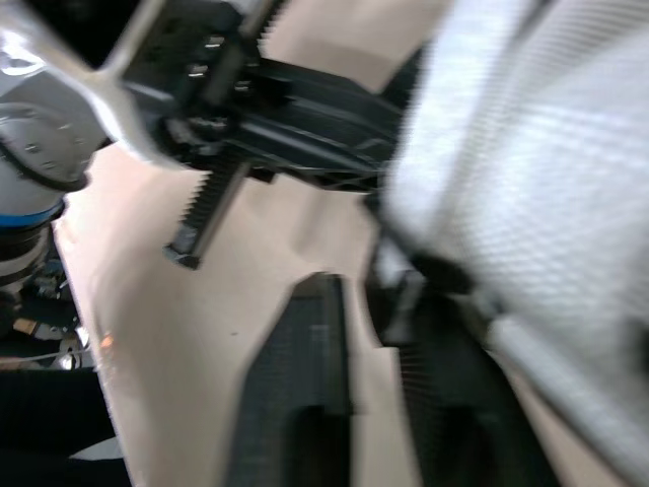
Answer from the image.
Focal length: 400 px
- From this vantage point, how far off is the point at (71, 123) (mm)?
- Roughly 176 millimeters.
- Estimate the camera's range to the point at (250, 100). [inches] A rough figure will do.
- Roughly 4 inches.
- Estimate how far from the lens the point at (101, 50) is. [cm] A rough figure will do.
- Roughly 11 centimeters.
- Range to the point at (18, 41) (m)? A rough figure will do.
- Roughly 0.10 meters.
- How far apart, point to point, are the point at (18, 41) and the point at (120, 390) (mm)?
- Roughly 159 millimeters.
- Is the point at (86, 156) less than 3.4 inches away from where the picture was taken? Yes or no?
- No.
